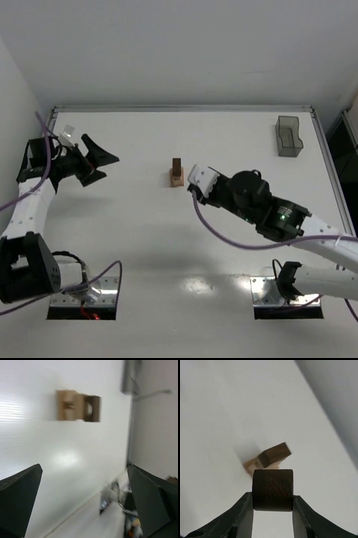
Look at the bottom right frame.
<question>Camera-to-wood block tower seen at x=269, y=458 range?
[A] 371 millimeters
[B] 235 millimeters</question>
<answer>A</answer>
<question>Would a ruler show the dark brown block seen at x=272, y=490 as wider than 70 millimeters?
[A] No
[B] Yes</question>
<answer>A</answer>
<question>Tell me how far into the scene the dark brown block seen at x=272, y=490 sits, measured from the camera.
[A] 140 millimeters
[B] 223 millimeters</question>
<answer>A</answer>
